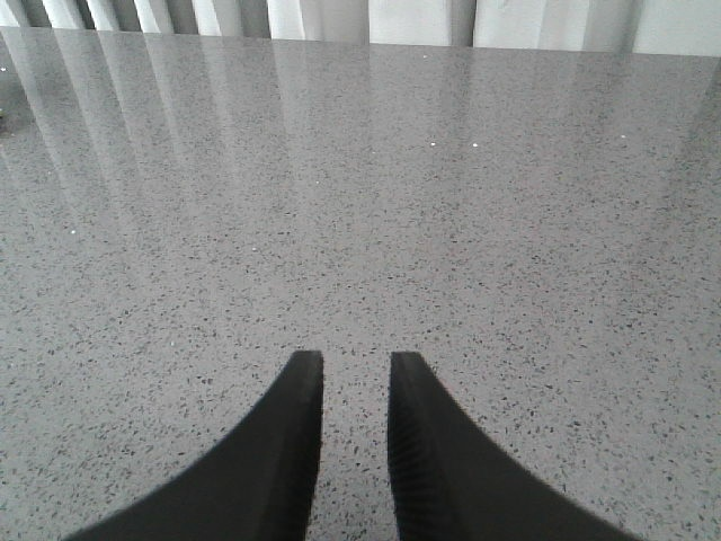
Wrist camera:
Input: From this vantage point, how far off is the point at <357, 71>? (in mm) A rough figure will do.
Output: About 608 mm.
Input: Compare the depth of the point at <678, 92> and the point at <579, 374>; which is closer to the camera?
Output: The point at <579, 374>.
Input: How far away does the point at <416, 326> sit from the point where this was shot? (in mm) A rough figure will do.
Output: About 329 mm.
Input: distance from camera to the point at <143, 81>? (in mm) A rough figure will do.
Output: About 613 mm.
Input: Am I right that the point at <439, 482> is closer to the camera than the point at <371, 452>, or not? True or false?
Output: True.
